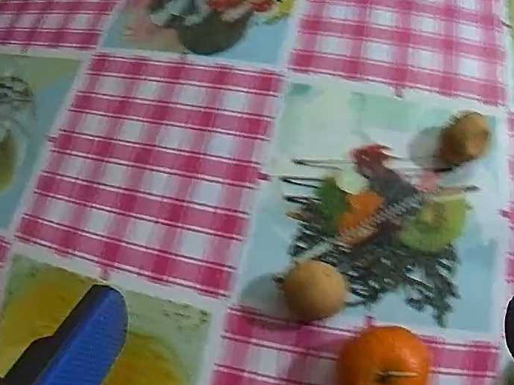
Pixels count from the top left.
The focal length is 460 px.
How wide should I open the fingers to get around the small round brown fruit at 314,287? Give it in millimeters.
Around 27 mm
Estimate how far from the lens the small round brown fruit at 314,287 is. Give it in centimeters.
Around 18.1 cm
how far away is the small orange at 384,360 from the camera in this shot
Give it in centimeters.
Around 15.9 cm
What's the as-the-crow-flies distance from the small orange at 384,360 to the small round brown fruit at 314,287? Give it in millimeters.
Around 42 mm
